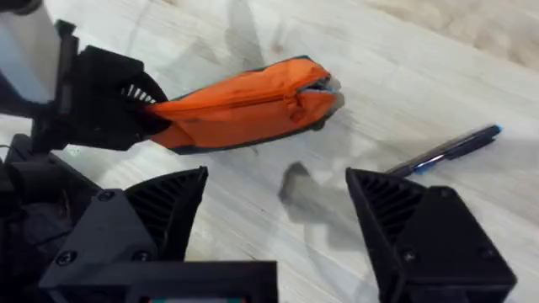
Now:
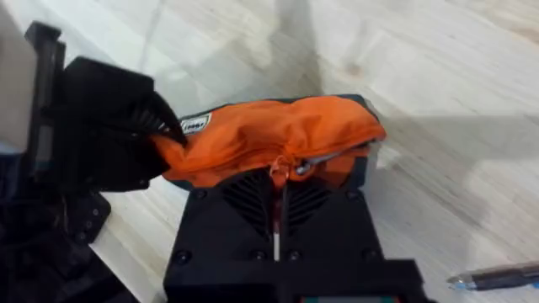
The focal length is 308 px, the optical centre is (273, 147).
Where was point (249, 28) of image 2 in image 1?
[202, 32]
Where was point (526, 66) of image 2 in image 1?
[385, 28]
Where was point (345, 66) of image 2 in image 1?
[272, 47]
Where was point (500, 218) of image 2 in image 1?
[390, 132]
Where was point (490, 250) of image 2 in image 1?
[388, 156]
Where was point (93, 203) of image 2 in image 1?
[93, 190]
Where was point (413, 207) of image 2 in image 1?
[334, 138]
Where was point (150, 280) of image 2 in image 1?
hidden
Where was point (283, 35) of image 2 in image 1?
[227, 33]
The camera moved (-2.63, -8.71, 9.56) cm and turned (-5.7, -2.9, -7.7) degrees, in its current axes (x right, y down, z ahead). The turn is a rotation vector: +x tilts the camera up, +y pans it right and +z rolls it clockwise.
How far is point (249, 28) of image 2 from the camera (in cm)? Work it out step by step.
In image 1: (202, 32)
Lens distortion: small
Corrected for the turn = (202, 32) rotated by (5.7, 2.9, 7.7) degrees = (234, -11)
Disparity in y = -11 - 28 = -39 px
Pixels from centre = -11 - 147 = -158 px
Depth = (focal length * move down - pixels from centre * move ahead) / disparity = (308 * (-8.71) - (-158) * 9.56) / (-39) = (-2682.68 - (-1510.48)) / (-39) = -1172.2 / (-39) = 30.1 cm
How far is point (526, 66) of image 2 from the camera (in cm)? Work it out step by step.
In image 1: (385, 28)
Lens distortion: small
Corrected for the turn = (385, 28) rotated by (5.7, 2.9, 7.7) degrees = (426, 7)
Disparity in x = 426 - 526 = -100 px
Pixels from centre = 426 - 273 = 153 px
Depth = (focal length * move right - pixels from centre * move ahead) / disparity = (308 * (-2.63) - 153 * 9.56) / (-100) = (-810.04 - 1462.68) / (-100) = -2272.72 / (-100) = 22.7 cm
